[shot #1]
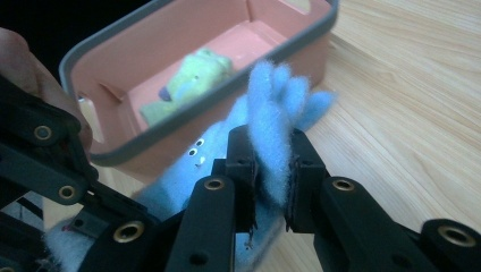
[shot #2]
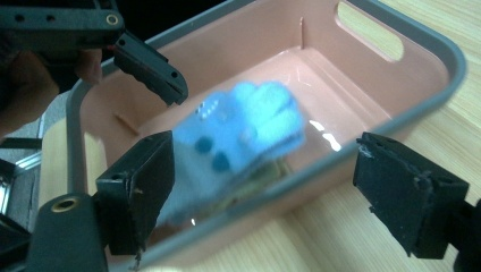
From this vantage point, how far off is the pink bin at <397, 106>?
21.7cm
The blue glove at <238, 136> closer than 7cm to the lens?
no
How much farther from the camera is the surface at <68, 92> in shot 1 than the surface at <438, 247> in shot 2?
19.4cm
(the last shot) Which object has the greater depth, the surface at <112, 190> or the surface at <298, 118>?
the surface at <298, 118>
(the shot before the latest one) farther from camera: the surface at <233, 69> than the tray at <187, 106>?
yes
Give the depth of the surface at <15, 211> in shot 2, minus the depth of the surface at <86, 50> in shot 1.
74.4cm
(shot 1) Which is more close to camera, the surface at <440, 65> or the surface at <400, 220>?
the surface at <400, 220>
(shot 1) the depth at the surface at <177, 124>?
20.0cm
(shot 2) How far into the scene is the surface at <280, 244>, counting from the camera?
19.9cm
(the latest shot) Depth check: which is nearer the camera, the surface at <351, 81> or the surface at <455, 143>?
the surface at <455, 143>
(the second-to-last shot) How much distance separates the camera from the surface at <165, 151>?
22.0cm
